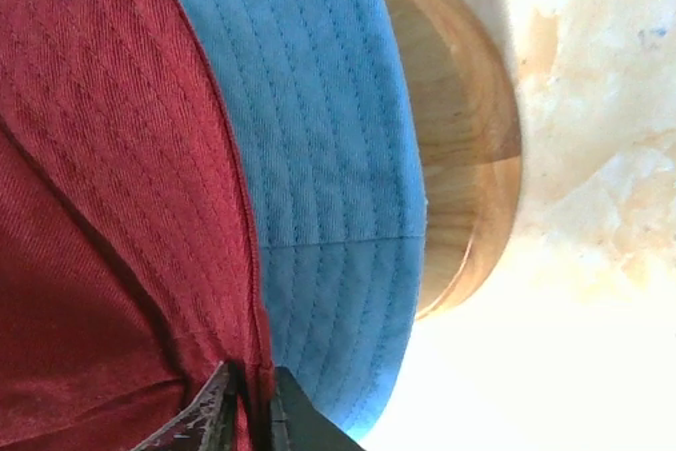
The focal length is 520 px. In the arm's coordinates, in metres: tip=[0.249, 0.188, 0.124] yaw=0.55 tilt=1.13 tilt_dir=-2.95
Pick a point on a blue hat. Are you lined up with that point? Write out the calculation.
Blue hat: at (323, 150)
Where the gripper would land, going straight down: (526, 283)
Error right in the picture: about -0.009 m
Error up in the picture: about 0.058 m
Picture right, in the arm's axes = (cos(yaw), sin(yaw)) = (cos(0.55), sin(0.55)) = (0.853, 0.523)
Picture up, in the arm's axes = (-sin(yaw), cos(yaw)) = (-0.523, 0.853)
Move = error right * picture right + error up * picture up = -0.009 * (0.853, 0.523) + 0.058 * (-0.523, 0.853) = (-0.038, 0.045) m
Goal = tip + move = (0.249, 0.188) + (-0.038, 0.045) = (0.211, 0.233) m
Distance to move = sqrt((-0.038)^2 + 0.045^2) = 0.059 m
Lined up (within 0.02 m)? 0.059 >= 0.02, so no
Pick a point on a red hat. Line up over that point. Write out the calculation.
Red hat: at (18, 215)
Where the gripper would land, going straight down: (526, 283)
Error right in the picture: about -0.049 m
Error up in the picture: about 0.038 m
Picture right, in the arm's axes = (cos(yaw), sin(yaw)) = (cos(0.55), sin(0.55)) = (0.853, 0.523)
Picture up, in the arm's axes = (-sin(yaw), cos(yaw)) = (-0.523, 0.853)
Move = error right * picture right + error up * picture up = -0.049 * (0.853, 0.523) + 0.038 * (-0.523, 0.853) = (-0.062, 0.007) m
Goal = tip + move = (0.249, 0.188) + (-0.062, 0.007) = (0.187, 0.195) m
Distance to move = sqrt((-0.062)^2 + 0.007^2) = 0.062 m
Lined up before the move (within 0.02 m)? 0.062 >= 0.02, so no
